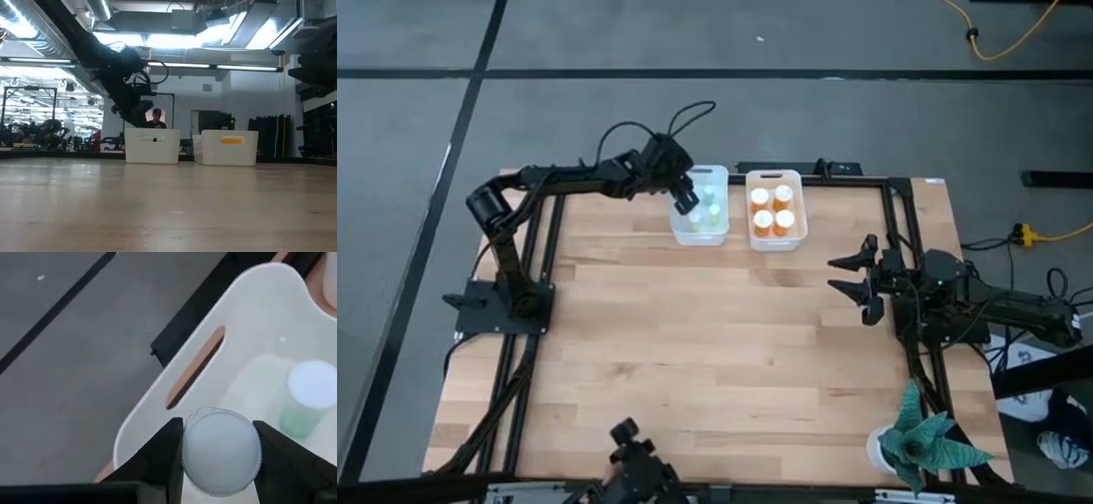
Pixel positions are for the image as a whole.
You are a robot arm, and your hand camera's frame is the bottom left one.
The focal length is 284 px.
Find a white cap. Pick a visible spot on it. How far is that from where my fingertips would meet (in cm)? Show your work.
Where the fingertips would meet: pixel (223, 435), depth ≈ 11.0 cm
White cap: pixel (219, 450), depth ≈ 8.6 cm
Forward = object depth - fingertip depth = 8.6 - 11.0 = -2.4 cm
Right of the fingertips ≈ -0.3 cm
Down from the fingertips ≈ 0.1 cm
Distance = sqrt(forward^2 + right^2 + down^2) = sqrt((-2.4)^2 + (-0.3)^2 + 0.1^2) = 2.4 cm
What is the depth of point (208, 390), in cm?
18.2
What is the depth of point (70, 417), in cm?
122.7
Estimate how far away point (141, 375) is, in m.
1.262
